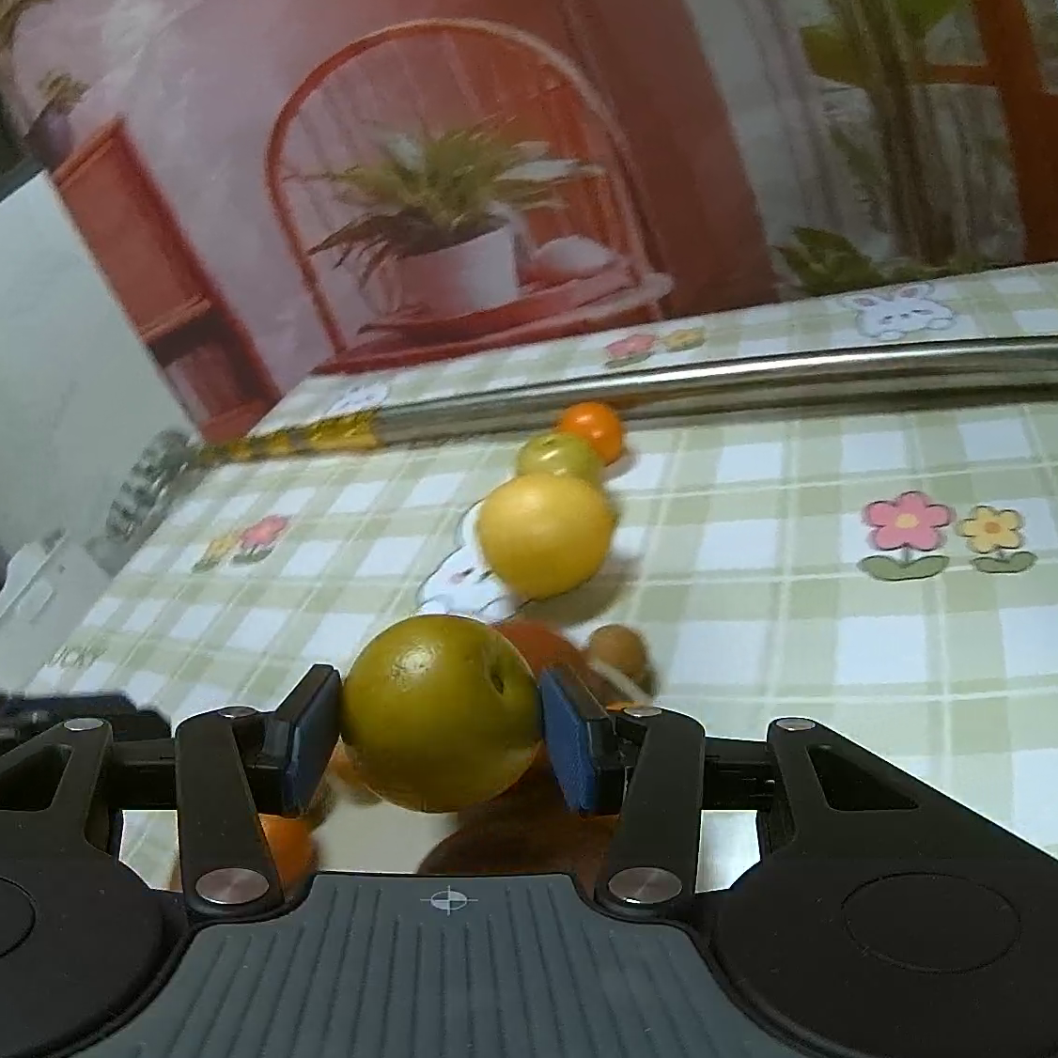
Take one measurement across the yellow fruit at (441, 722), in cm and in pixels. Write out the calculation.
Physical size ≈ 3.9 cm
Edge pixels: (441, 615), (441, 812)
Size in the image = 812 - 615 = 197 px
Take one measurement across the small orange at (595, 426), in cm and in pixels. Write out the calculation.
Physical size ≈ 3.7 cm
Edge pixels: (569, 408), (623, 446)
Size in the image = √((623 - 569)² + (446 - 408)²) = 66 px
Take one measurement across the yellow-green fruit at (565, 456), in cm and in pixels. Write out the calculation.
Physical size ≈ 4.2 cm
Edge pixels: (520, 450), (601, 461)
Size in the image = √((601 - 520)² + (461 - 450)²) = 82 px
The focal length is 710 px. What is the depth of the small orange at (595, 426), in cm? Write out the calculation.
Distance from the camera = focal length × physical size / size in the image = 710 × 3.7 / 66 = 39.8 cm
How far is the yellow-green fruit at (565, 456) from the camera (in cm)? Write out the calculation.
Distance from the camera = focal length × physical size / size in the image = 710 × 4.2 / 82 = 36.4 cm
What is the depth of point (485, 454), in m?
0.46
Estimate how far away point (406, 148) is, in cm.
68.4
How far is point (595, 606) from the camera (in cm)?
31.1
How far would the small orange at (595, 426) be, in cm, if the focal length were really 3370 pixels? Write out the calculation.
Distance from the camera = focal length × physical size / size in the image = 3370 × 3.7 / 66 = 188.9 cm
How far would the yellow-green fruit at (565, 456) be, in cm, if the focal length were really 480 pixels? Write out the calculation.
Distance from the camera = focal length × physical size / size in the image = 480 × 4.2 / 82 = 24.6 cm
